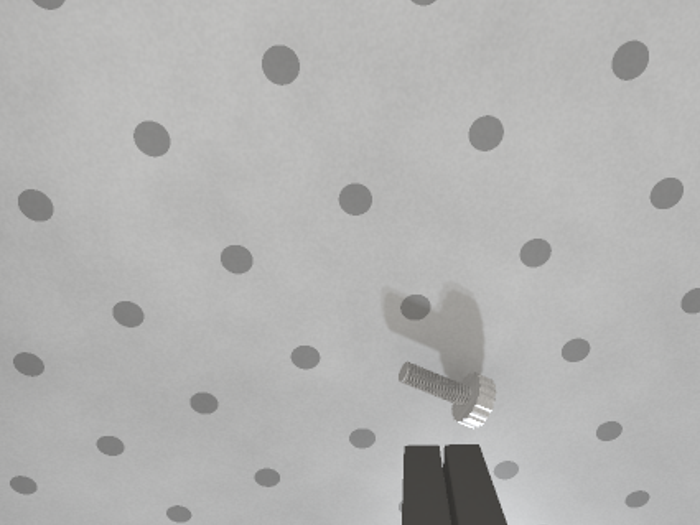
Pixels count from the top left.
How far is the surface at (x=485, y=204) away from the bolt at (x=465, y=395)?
The distance is about 0.043 m.

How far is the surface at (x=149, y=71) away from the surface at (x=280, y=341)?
The distance is about 0.060 m.

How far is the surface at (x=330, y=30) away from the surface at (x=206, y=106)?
The distance is about 0.026 m.

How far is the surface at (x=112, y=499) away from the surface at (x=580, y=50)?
The distance is about 0.151 m.

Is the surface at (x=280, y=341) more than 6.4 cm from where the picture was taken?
yes

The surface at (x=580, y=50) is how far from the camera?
About 0.103 m from the camera.

